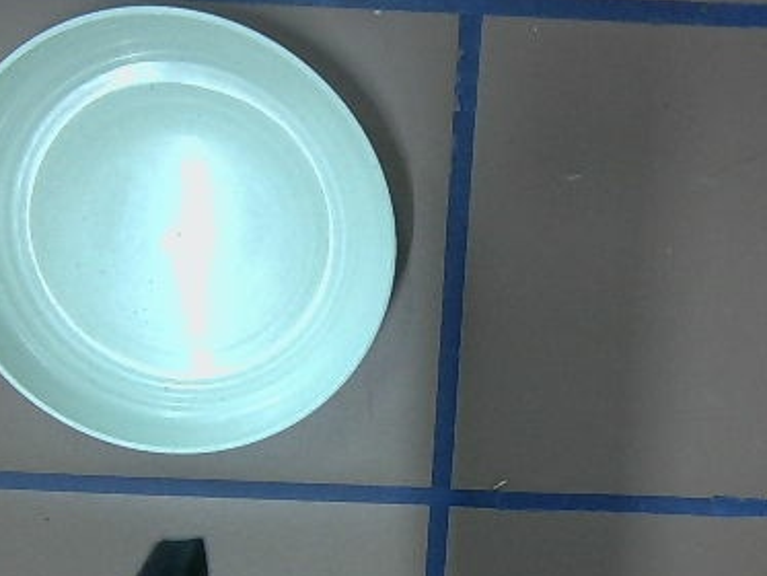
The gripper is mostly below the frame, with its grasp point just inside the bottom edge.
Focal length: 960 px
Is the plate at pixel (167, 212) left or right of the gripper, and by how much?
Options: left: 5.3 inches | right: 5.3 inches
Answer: left: 5.3 inches
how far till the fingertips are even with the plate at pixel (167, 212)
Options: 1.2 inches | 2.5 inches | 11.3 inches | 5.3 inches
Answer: 11.3 inches
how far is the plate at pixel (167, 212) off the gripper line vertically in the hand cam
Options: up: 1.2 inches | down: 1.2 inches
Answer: up: 1.2 inches
